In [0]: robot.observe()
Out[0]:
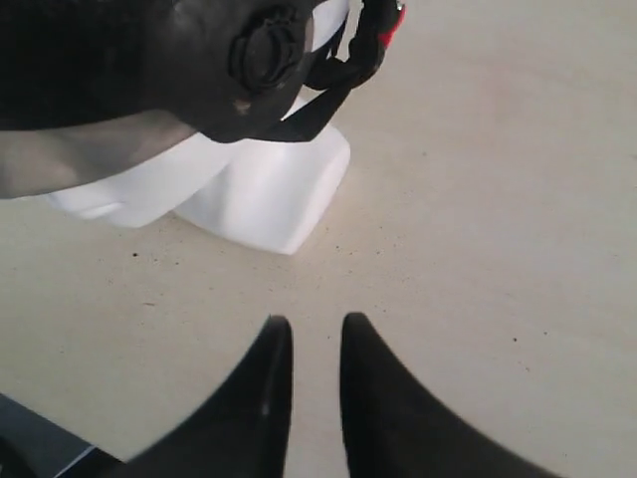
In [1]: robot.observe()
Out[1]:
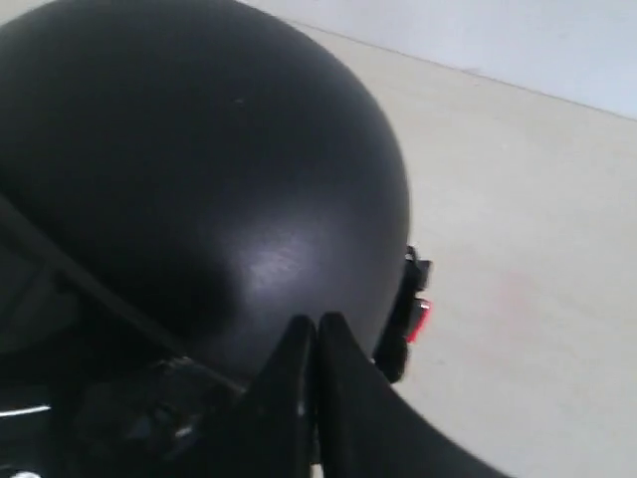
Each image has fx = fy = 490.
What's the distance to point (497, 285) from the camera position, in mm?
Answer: 495 mm
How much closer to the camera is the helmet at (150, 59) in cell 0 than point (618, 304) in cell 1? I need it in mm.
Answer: 335 mm
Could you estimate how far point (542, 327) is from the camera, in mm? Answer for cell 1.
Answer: 472 mm
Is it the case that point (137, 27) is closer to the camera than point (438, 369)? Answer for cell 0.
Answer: yes
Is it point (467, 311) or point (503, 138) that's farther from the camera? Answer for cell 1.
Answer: point (503, 138)
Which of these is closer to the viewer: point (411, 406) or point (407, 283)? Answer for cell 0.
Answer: point (411, 406)
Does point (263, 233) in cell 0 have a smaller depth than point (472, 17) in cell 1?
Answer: yes
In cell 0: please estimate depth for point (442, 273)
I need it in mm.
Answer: 416 mm
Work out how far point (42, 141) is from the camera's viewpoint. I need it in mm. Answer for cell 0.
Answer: 145 mm
